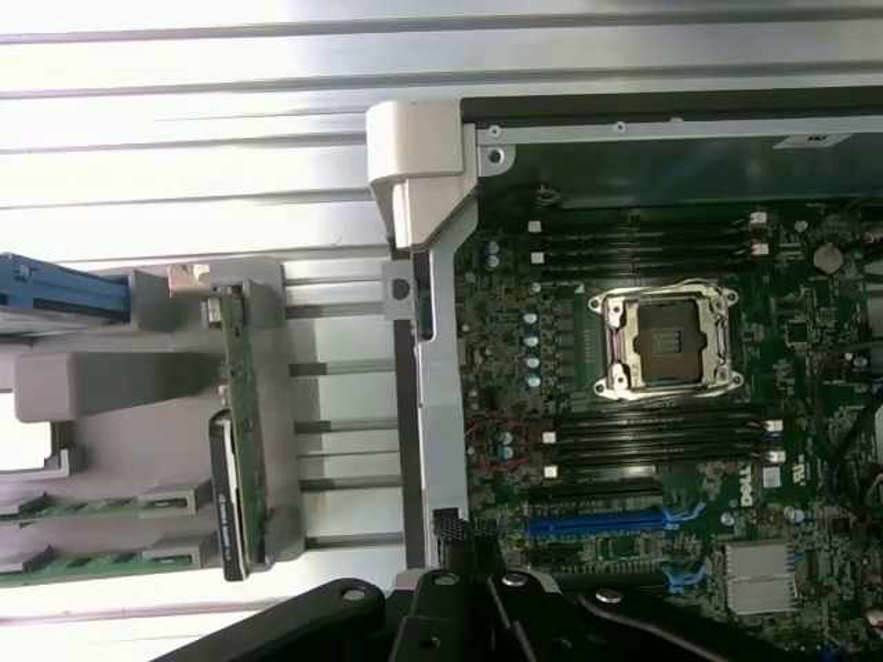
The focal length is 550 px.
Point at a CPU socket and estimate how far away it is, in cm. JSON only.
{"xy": [669, 330], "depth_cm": 36.0}
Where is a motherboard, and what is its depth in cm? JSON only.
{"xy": [651, 373], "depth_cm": 35.9}
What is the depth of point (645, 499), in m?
0.360
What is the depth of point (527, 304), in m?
0.360
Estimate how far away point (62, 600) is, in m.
0.365
